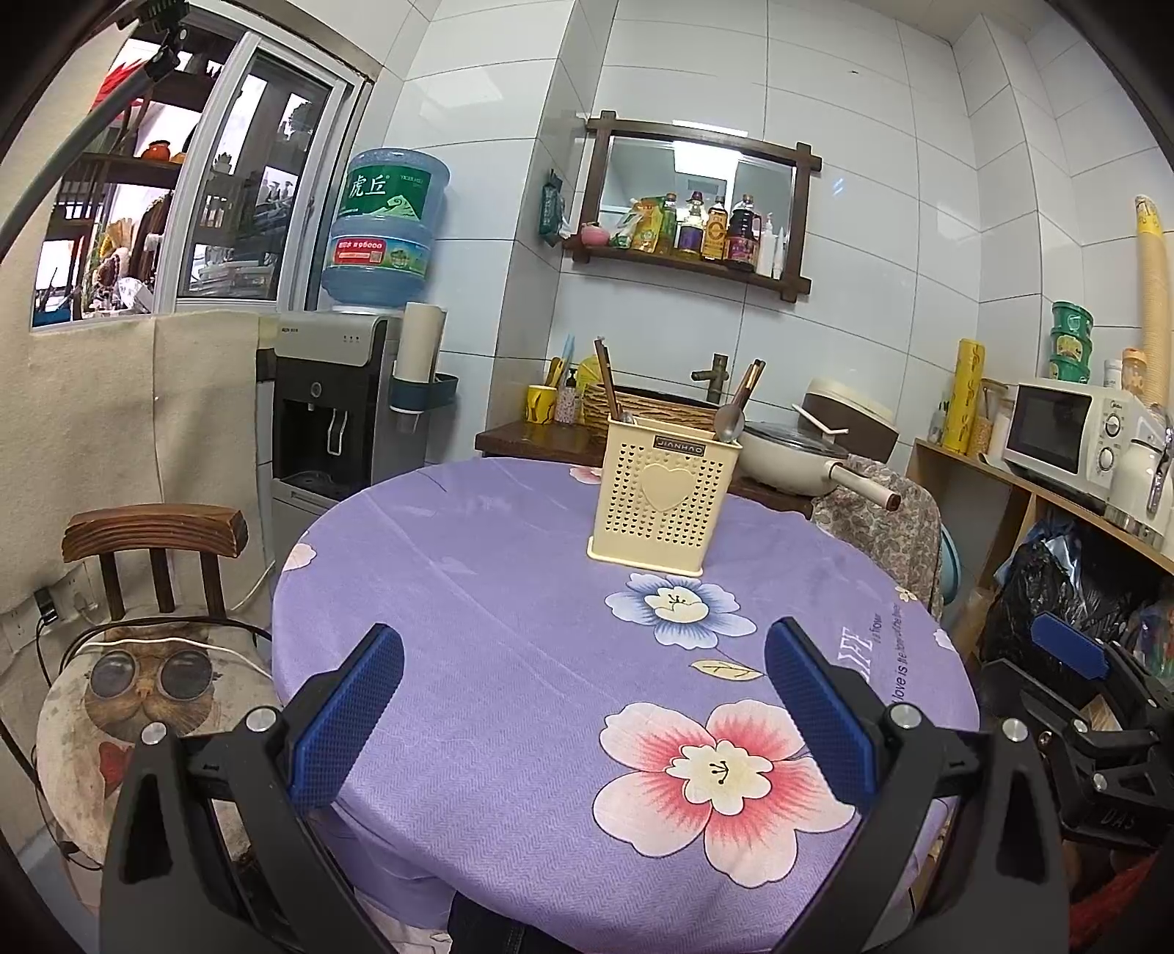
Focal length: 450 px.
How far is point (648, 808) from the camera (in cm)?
20.1
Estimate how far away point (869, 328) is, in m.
1.178
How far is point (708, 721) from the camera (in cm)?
27.5
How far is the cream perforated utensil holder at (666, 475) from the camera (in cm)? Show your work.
Actual size ≈ 13.1 cm
Edge pixels: (601, 484), (720, 508)
Size in pixels = √((720 − 601)² + (508 − 484)²) = 121 px
Depth = focal length × actual size ÷ size in pixels = 450 × 13.1 ÷ 121 = 48.7 cm
